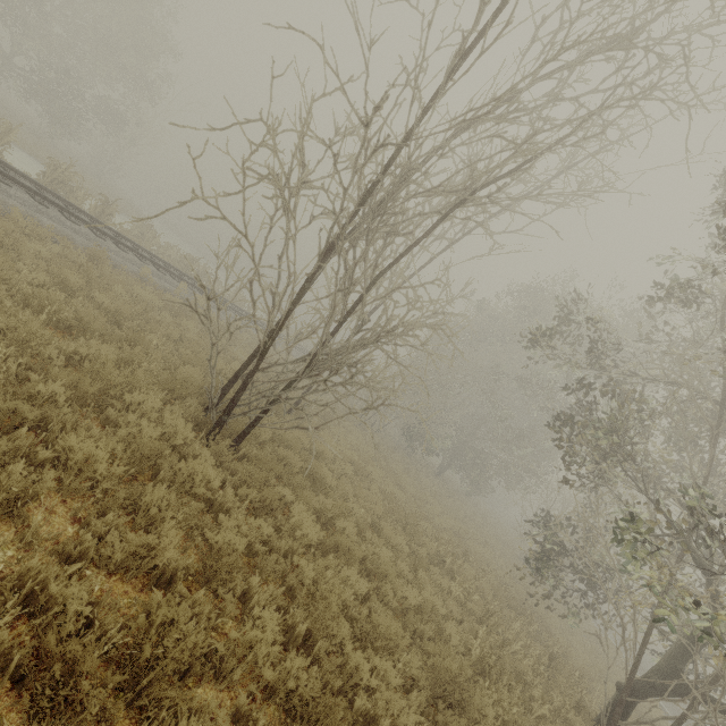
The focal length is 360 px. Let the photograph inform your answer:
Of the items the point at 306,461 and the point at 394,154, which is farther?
the point at 306,461

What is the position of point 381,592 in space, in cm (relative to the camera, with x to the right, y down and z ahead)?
(34, 419, 662)

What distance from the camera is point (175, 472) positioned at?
218 inches

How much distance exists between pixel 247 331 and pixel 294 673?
18.1 m

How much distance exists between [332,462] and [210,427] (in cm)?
541

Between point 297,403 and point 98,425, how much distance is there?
6993 millimetres

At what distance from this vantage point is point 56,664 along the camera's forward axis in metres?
2.28

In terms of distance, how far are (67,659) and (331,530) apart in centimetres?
541

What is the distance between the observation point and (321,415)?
16578mm

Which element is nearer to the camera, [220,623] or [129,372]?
[220,623]

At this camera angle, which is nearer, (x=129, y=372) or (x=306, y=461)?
(x=129, y=372)

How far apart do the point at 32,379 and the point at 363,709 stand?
5.87 metres

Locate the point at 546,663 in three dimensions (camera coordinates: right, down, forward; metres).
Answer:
(4.61, 7.55, 9.13)

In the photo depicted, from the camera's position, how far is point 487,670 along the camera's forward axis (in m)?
6.45

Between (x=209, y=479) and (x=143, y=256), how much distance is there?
13014 millimetres

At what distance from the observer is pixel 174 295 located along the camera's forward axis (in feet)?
48.6

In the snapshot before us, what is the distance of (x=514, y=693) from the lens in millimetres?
6434

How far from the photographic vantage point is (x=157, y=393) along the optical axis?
22.1 ft

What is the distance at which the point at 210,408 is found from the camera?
7262mm

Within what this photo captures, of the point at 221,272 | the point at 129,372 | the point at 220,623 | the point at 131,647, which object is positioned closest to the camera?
the point at 131,647

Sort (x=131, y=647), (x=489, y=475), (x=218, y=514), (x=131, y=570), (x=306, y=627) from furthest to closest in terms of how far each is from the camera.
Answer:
(x=489, y=475) → (x=218, y=514) → (x=306, y=627) → (x=131, y=570) → (x=131, y=647)

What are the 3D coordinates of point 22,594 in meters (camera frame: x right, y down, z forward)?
(-2.60, 1.77, 2.77)
